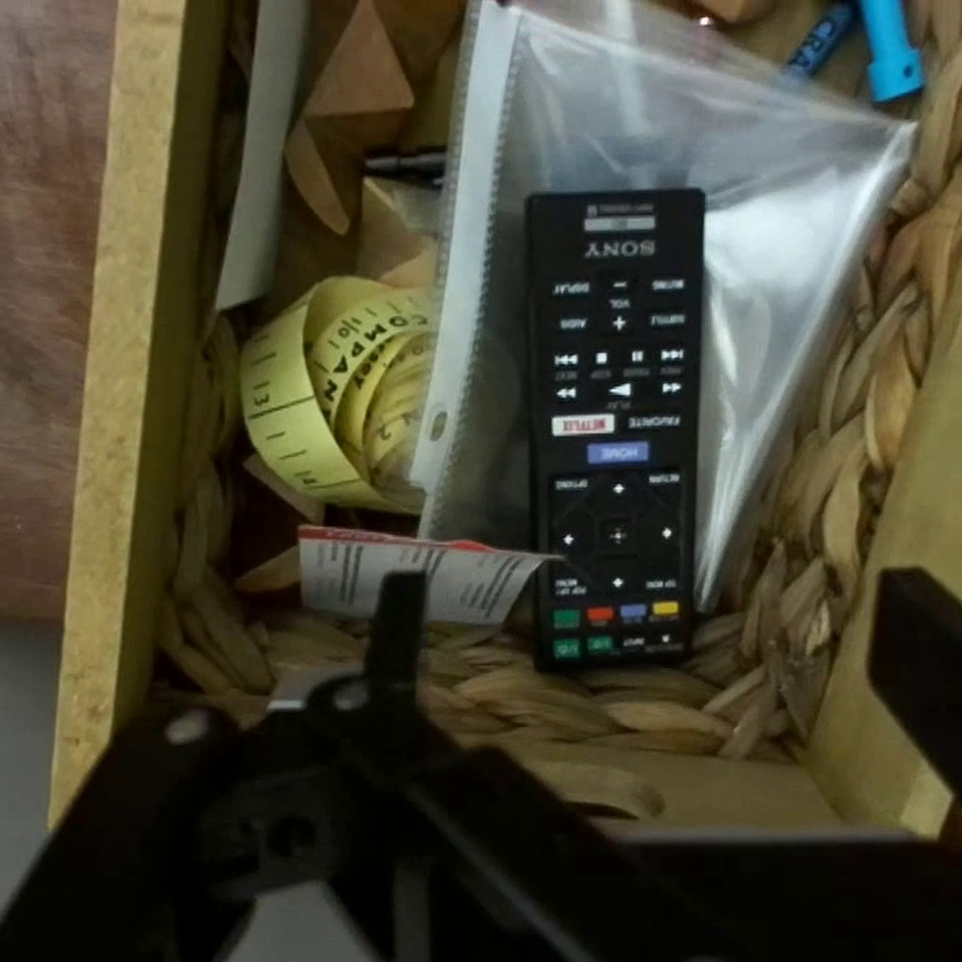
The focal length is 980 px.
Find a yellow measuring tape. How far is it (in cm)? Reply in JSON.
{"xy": [336, 362], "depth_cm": 24.0}
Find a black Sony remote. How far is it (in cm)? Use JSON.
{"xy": [613, 242], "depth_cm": 24.3}
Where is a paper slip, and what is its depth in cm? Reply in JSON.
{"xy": [477, 576], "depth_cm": 25.0}
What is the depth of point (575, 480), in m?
0.257
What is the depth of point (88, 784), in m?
0.102
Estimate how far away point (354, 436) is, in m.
0.240
